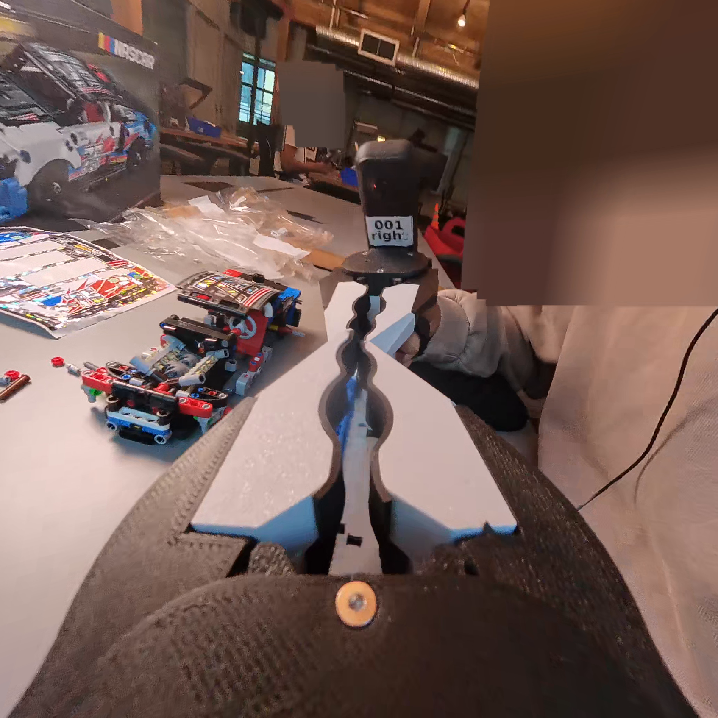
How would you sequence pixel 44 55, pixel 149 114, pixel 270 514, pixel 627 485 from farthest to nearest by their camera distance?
1. pixel 149 114
2. pixel 44 55
3. pixel 627 485
4. pixel 270 514

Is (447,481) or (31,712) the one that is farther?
(447,481)

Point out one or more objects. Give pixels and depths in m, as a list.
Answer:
- half-built lego car (190, 360): 0.260 m
- sticker sheet (49, 271): 0.349 m

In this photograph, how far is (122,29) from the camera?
0.48m

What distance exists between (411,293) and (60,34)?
53.5 cm

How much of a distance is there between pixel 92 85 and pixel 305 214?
58.8 cm

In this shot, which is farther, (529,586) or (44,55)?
(44,55)

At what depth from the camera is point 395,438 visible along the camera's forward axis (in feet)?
0.27

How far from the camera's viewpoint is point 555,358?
0.35 metres

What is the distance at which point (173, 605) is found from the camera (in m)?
0.05

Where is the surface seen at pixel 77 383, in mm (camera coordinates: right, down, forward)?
(-210, 19, 254)

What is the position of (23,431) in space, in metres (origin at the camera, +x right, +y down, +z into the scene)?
(-0.207, 0.045, 0.209)

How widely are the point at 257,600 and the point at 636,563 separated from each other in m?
0.24

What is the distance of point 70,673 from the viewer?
0.147 feet

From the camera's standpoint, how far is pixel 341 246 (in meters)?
0.78

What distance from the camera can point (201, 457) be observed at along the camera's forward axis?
7.7 centimetres

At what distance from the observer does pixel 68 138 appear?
0.46 metres

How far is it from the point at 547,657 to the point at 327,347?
9.5 cm
